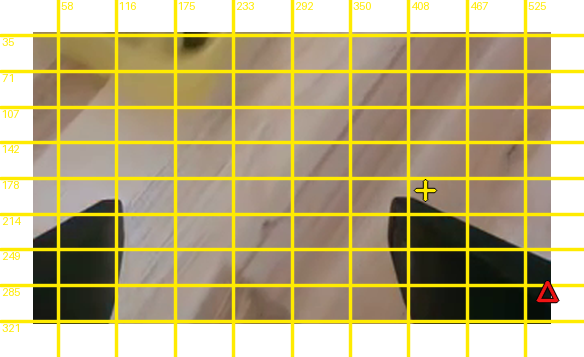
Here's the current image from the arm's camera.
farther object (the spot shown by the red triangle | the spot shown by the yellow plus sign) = spot shown by the yellow plus sign
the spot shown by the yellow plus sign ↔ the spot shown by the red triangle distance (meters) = 0.17
